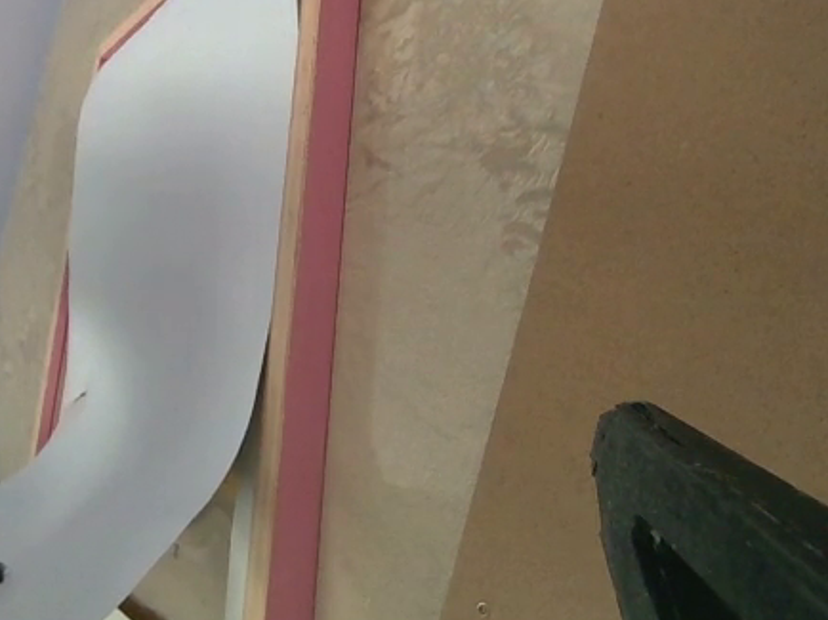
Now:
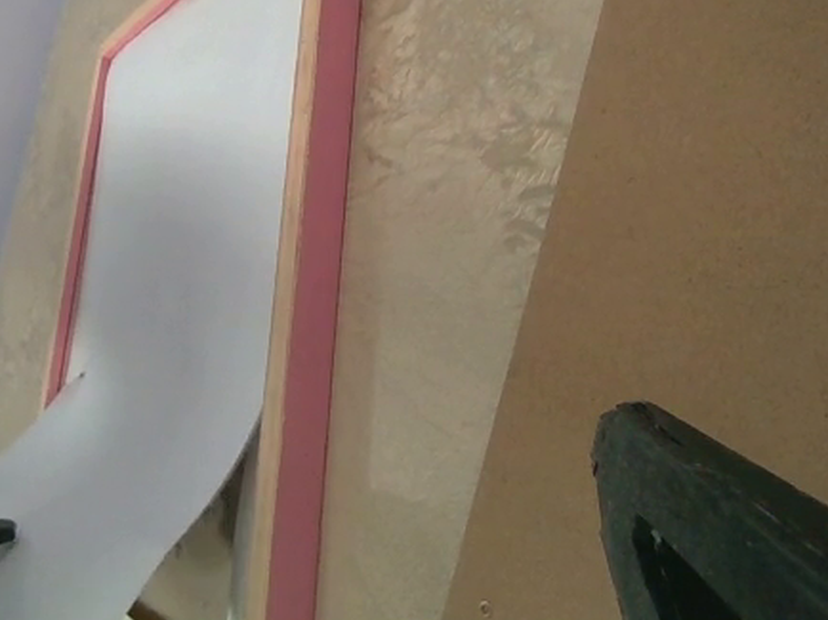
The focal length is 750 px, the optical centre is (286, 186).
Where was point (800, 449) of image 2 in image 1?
[795, 452]
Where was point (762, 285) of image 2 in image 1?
[758, 289]
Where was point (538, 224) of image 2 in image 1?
[536, 227]
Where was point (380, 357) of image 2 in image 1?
[379, 359]
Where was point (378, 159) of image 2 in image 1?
[377, 161]
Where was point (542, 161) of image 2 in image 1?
[540, 164]
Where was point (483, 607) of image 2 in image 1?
[481, 608]
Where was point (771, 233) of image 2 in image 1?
[767, 238]
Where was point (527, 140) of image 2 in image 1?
[525, 143]
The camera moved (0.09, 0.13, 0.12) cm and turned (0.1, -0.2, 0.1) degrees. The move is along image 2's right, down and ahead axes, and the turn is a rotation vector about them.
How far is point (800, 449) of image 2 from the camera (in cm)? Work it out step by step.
In image 1: (795, 452)
Lens distortion: small
With the camera's turn undone = (795, 452) rotated by (-0.1, 0.2, -0.1) degrees = (800, 453)
Shift in y = 453 - 449 = 4 px, too small to triangulate
Estimated depth ~ 14.7 cm
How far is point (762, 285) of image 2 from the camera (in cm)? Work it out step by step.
In image 1: (758, 289)
Lens distortion: small
With the camera's turn undone = (758, 289) rotated by (-0.1, 0.2, -0.1) degrees = (762, 290)
Shift in y = 290 - 285 = 5 px, too small to triangulate
Estimated depth ~ 15.9 cm
